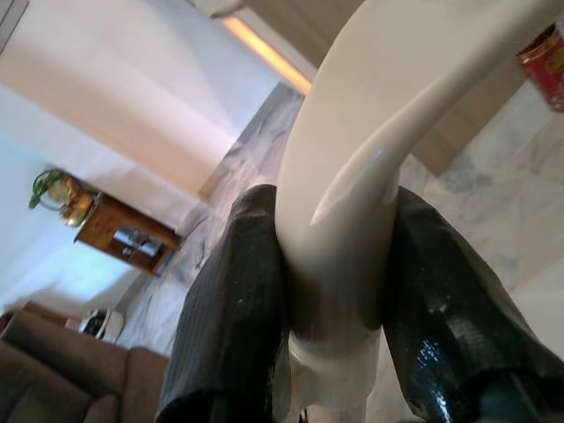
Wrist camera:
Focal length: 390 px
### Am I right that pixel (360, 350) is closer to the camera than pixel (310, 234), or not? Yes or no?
No.

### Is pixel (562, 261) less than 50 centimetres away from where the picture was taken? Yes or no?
No.

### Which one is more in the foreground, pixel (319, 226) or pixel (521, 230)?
Pixel (319, 226).

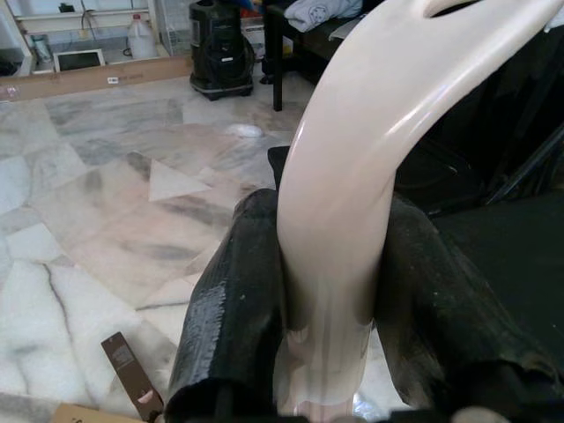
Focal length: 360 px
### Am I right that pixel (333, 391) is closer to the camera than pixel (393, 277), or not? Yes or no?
No.

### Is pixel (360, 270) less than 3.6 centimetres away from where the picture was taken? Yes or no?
No.

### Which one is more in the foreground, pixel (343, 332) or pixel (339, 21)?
Pixel (343, 332).

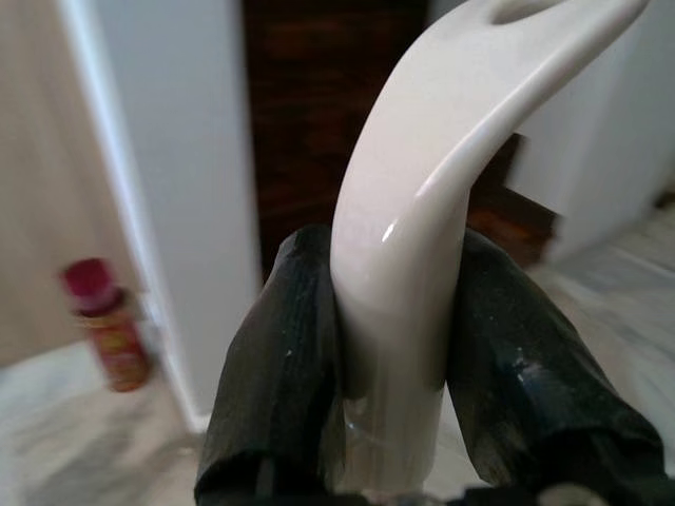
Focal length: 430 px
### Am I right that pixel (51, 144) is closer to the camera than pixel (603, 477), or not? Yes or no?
No.

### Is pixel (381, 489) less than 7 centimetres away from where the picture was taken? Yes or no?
No.

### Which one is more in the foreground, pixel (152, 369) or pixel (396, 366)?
Pixel (396, 366).

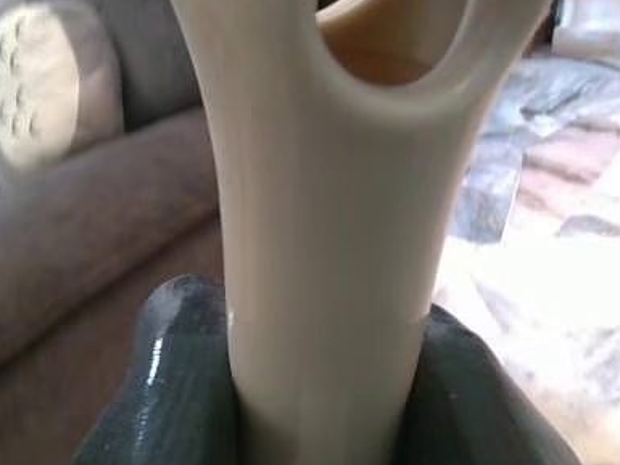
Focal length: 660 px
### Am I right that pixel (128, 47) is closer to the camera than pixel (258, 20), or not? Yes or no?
No.

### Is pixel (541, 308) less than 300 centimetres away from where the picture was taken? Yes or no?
Yes.

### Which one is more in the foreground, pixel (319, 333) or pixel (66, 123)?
Pixel (319, 333).

